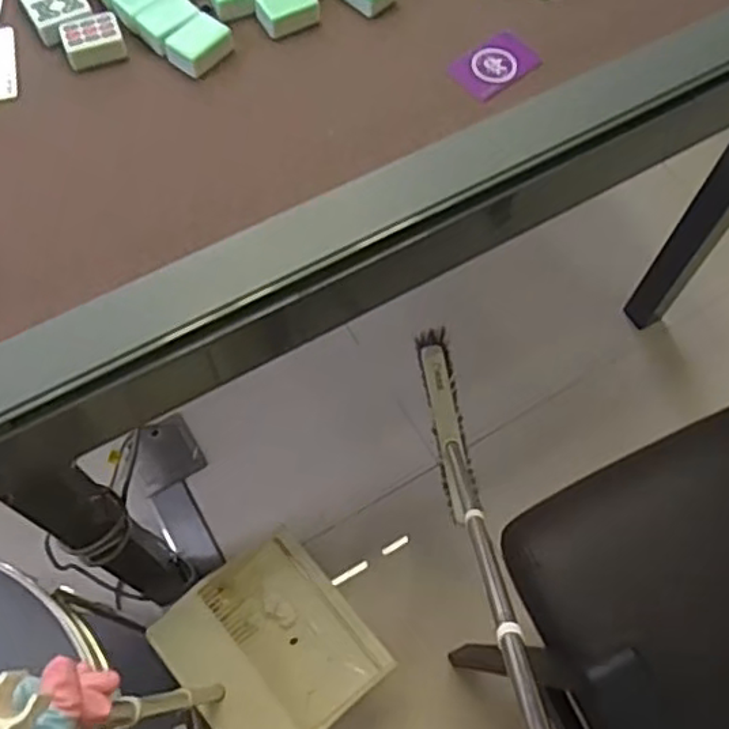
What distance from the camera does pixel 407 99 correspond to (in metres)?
0.74

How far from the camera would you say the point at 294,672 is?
107.4 cm

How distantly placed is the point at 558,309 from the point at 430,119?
874 mm

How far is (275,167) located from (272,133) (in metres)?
0.04

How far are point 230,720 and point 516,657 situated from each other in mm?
528

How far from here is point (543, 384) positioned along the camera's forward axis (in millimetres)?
1517

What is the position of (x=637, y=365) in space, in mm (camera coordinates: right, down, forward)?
(530, 1, 1482)

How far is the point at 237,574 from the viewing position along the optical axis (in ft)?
3.64

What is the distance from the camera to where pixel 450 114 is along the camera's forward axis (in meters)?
0.73

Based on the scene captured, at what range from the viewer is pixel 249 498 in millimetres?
1462

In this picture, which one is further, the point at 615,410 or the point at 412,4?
the point at 615,410

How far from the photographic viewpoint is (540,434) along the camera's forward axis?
1.49m

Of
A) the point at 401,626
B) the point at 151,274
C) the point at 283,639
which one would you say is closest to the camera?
the point at 151,274

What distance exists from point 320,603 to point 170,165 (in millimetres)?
680

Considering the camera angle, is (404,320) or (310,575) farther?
(404,320)

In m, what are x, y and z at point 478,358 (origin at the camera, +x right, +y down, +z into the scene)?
(0.228, -0.012, 1.532)

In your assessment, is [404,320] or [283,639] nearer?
[283,639]

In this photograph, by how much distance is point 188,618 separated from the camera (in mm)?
1022

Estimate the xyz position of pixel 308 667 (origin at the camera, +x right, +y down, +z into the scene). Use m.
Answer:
(-0.080, 0.428, 1.077)

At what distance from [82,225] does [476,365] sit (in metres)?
1.00

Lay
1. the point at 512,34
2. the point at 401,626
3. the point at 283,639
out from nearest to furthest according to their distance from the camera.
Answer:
the point at 512,34
the point at 283,639
the point at 401,626

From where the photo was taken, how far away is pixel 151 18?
2.463ft

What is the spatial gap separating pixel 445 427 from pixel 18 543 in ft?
2.68
